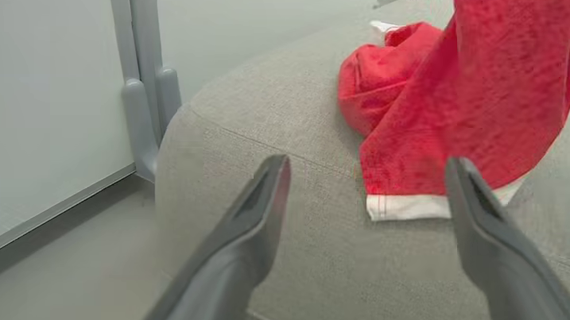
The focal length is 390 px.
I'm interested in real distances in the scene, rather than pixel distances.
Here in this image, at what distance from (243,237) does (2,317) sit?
0.651 meters

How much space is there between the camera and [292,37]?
3.393ft

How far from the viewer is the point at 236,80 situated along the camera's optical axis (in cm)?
46.2

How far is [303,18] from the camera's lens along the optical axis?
40.83 inches

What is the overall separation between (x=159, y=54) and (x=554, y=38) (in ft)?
2.056

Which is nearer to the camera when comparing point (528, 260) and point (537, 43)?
point (528, 260)

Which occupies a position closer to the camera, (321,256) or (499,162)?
(499,162)

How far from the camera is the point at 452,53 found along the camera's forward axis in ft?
0.851

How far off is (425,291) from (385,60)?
0.676ft

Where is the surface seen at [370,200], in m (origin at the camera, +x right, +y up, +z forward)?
(0.073, -0.034, 0.323)

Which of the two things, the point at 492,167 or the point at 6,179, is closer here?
the point at 492,167

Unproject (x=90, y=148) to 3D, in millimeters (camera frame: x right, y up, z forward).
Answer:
(-303, 20, 670)

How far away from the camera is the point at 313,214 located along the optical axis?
0.359 meters

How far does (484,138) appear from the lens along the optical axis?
0.272m

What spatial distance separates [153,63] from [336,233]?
1.643ft

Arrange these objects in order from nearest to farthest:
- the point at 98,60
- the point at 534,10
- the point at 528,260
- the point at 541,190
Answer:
the point at 528,260 → the point at 534,10 → the point at 541,190 → the point at 98,60

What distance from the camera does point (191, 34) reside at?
29.40 inches

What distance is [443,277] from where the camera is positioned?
0.309 m

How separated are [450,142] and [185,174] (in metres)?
0.276

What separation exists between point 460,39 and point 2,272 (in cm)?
71.1

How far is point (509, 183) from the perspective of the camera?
0.296 metres

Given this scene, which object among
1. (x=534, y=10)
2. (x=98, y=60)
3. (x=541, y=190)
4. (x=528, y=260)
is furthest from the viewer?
(x=98, y=60)

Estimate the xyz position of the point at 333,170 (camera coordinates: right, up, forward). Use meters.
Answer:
(0.045, -0.009, 0.357)
